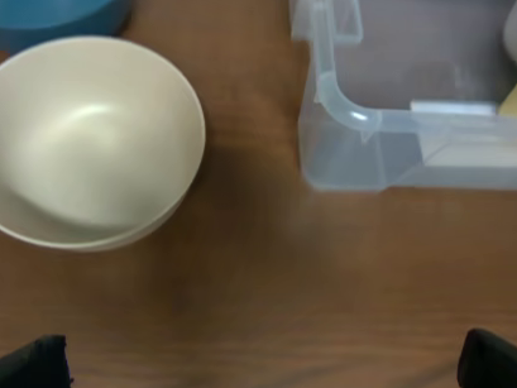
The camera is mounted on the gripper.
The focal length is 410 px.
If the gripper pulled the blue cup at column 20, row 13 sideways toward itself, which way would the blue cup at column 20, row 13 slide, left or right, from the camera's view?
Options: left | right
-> right
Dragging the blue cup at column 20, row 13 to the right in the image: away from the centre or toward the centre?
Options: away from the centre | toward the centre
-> toward the centre
